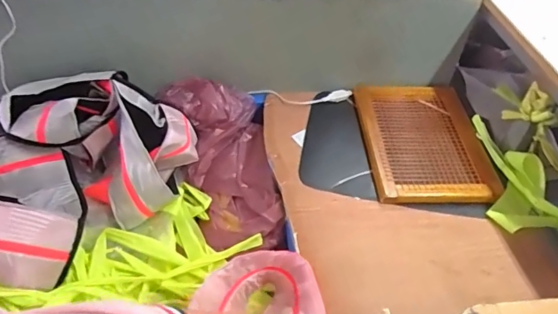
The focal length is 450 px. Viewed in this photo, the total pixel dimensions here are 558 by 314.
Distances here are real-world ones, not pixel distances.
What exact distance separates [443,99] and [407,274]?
1.526ft

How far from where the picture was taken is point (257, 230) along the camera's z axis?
2.838 feet

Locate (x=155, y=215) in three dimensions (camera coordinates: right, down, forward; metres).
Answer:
(-0.245, 0.116, 0.893)

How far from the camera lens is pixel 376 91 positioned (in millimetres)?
1019

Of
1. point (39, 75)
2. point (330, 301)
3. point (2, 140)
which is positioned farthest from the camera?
point (39, 75)

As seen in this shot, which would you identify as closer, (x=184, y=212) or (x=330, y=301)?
(x=330, y=301)

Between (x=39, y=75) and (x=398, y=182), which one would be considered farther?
(x=39, y=75)

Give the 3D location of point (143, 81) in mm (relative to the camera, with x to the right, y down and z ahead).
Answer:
(-302, -168, 1006)

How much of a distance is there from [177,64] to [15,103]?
0.327 meters

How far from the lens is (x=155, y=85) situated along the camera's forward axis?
3.346 ft

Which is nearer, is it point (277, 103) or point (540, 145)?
point (540, 145)

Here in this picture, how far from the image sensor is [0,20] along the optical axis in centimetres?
85.5

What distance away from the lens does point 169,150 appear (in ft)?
2.837

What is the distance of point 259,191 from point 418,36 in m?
0.498

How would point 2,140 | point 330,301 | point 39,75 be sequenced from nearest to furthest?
point 330,301, point 2,140, point 39,75

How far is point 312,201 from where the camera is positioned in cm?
83.5

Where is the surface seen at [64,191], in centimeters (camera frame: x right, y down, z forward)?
(-40.6, 6.5, 85.2)

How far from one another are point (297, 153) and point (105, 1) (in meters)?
0.469

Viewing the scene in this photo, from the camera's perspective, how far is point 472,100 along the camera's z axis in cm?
109.5

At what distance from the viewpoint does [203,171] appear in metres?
0.935

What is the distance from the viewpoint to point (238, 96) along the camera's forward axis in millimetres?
1000

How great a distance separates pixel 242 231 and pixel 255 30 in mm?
421

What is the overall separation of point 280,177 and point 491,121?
51.9cm
